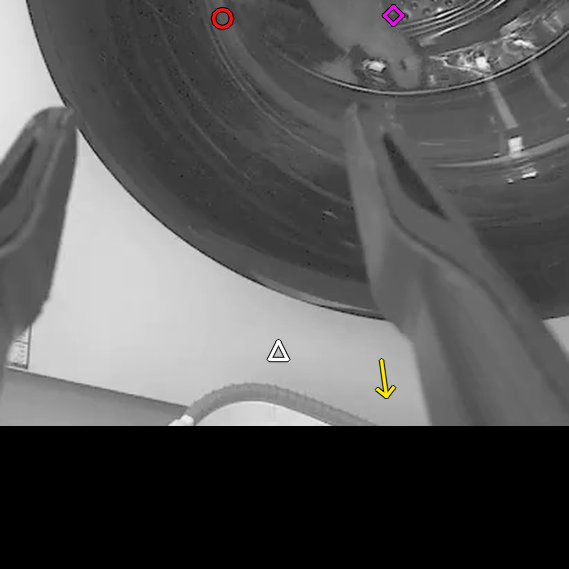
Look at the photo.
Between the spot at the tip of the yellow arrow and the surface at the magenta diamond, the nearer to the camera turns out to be the surface at the magenta diamond.
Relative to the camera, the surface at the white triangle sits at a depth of 23.5 inches.
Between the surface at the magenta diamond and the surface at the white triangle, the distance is 11.7 inches.
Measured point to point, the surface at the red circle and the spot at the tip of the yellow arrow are 14.4 inches apart.
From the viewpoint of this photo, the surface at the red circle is 16.8 inches away.
